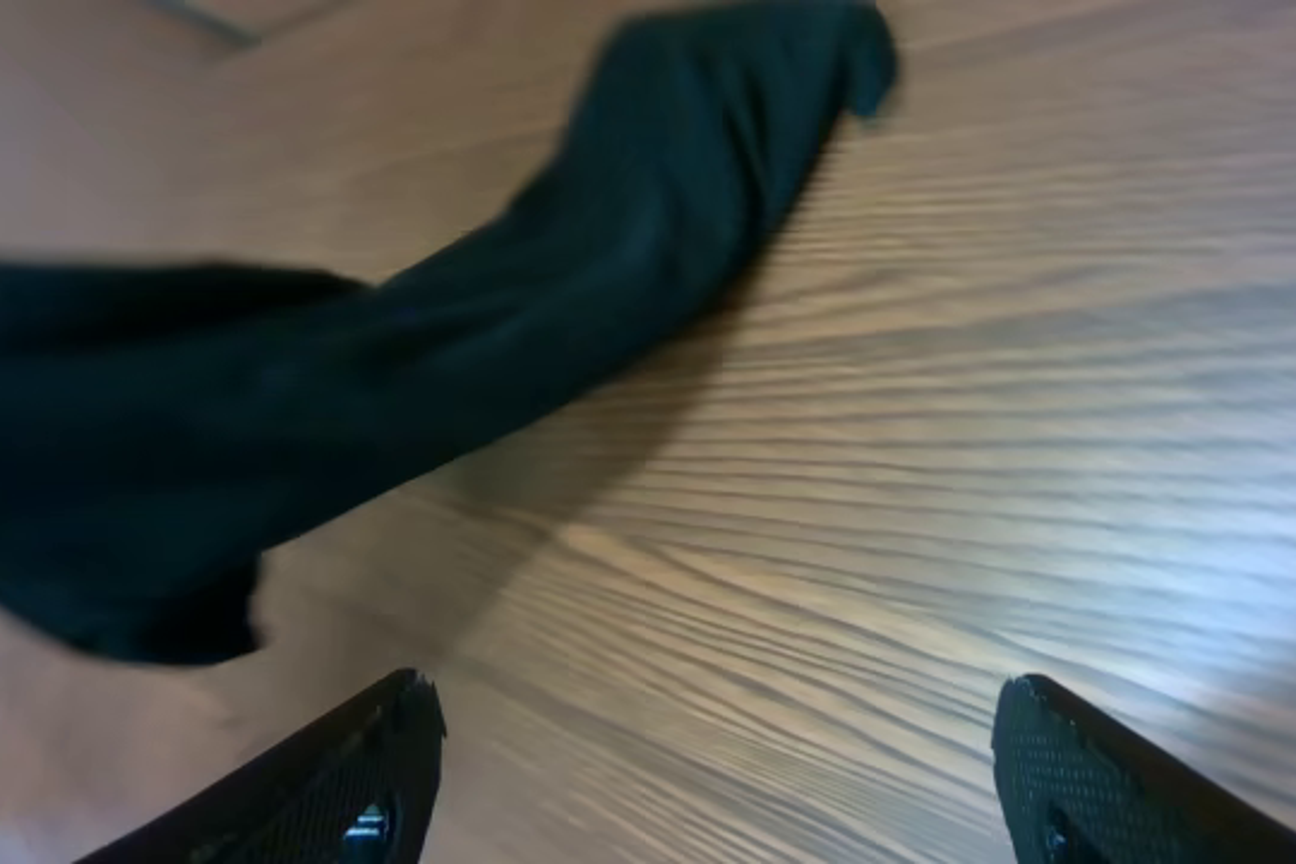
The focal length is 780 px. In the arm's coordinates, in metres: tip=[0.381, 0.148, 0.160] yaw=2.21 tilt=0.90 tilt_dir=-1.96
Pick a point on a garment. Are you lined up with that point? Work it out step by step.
Garment: at (202, 404)
Where the gripper would land if lowered straight down: (1028, 694)
Gap right in the picture ≈ -0.205 m
Gap up in the picture ≈ 0.084 m
Picture right, in the arm's axes = (cos(yaw), sin(yaw)) = (cos(2.21), sin(2.21)) = (-0.597, 0.803)
Picture up, in the arm's axes = (-sin(yaw), cos(yaw)) = (-0.803, -0.597)
Move = gap right × picture right + gap up × picture up = -0.205 × (-0.597, 0.803) + 0.084 × (-0.803, -0.597) = (0.055, -0.215) m
New position = tip + move = (0.381, 0.148) + (0.055, -0.215) = (0.436, -0.067) m
Distance to move = √(0.055² + (-0.215)²) = 0.222 m
Lined up (within 0.02 m)? 0.222 ≥ 0.02, so no
